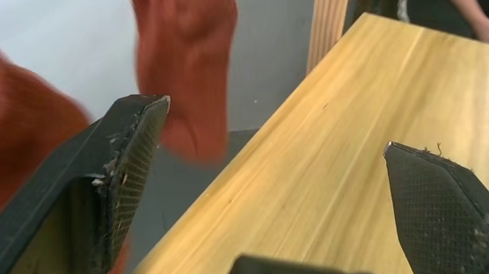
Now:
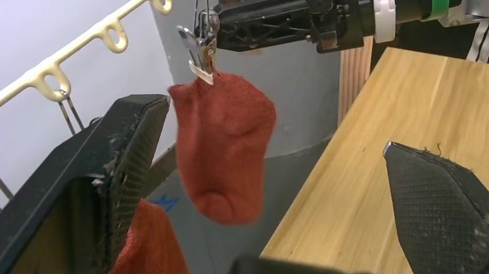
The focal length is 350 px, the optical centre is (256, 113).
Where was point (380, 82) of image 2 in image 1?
[351, 44]
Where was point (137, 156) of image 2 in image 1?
on the gripper
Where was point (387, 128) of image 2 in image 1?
[352, 88]
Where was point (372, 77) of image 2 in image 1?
[344, 39]
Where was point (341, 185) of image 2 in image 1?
[296, 139]
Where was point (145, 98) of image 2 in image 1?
on the gripper
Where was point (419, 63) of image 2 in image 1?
[395, 30]
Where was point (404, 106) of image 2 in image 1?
[373, 68]
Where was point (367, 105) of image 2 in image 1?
[334, 64]
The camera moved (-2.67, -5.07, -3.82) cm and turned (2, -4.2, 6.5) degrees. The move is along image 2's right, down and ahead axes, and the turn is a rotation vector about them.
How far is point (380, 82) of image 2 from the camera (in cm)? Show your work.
Match in image 1: (351, 44)
Lens distortion: small
Without the rotation = (351, 44) rotated by (-2, 4.2, -6.5) degrees = (370, 43)
Shift in y = 43 - 82 = -39 px
Pixels from centre = 43 - 113 = -70 px
Depth = (focal length × move down - pixels from centre × move ahead) / shift = (350 × (-5.07) - (-70) × (-3.82)) / (-39) = (-1774.5 - 267.4) / (-39) = -2041.9 / (-39) = 52.4 cm
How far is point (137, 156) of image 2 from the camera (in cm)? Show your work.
Match in image 1: it moves with the camera, so can't triangulate
Depth ≈ 7.6 cm
